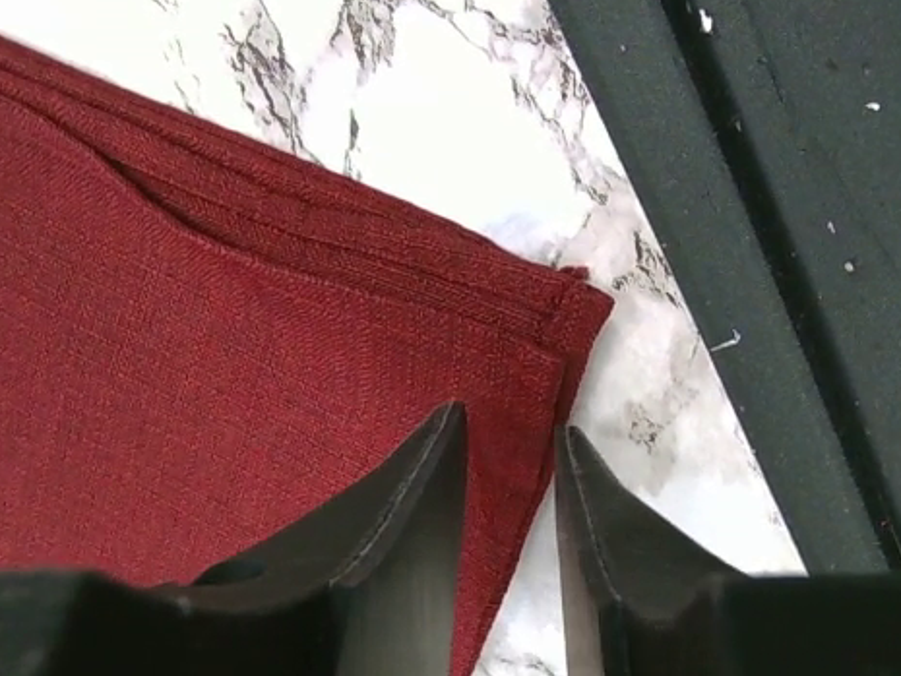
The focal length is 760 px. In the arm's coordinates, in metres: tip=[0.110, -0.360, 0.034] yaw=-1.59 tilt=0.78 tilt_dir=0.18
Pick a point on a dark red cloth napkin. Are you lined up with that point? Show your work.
Dark red cloth napkin: pixel (179, 330)
Where the gripper would land if lowered straight down: (520, 426)
Offset right in the image ≈ -0.079 m
Offset up in the image ≈ 0.019 m
Image right, in the arm's axes = (cos(yaw), sin(yaw)) = (cos(-1.59), sin(-1.59)) = (-0.019, -1.000)
Image up, in the arm's axes = (-sin(yaw), cos(yaw)) = (1.000, -0.019)
Move = offset right · image right + offset up · image up = -0.079 · (-0.019, -1.000) + 0.019 · (1.000, -0.019) = (0.021, 0.079) m
Goal = tip + move = (0.110, -0.360) + (0.021, 0.079) = (0.131, -0.281) m
Distance to move = √(0.021² + 0.079²) = 0.082 m
Lined up (within 0.02 m)? 0.082 ≥ 0.02, so no
